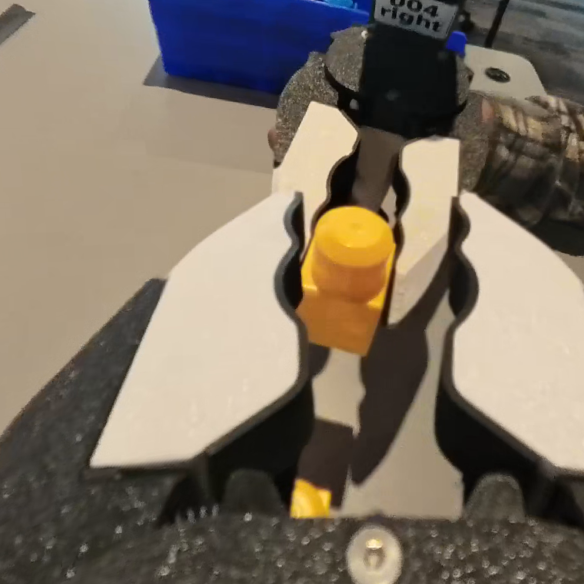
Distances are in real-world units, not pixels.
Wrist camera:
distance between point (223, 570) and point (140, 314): 0.049 m
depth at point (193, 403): 0.075 m
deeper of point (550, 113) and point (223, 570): point (550, 113)
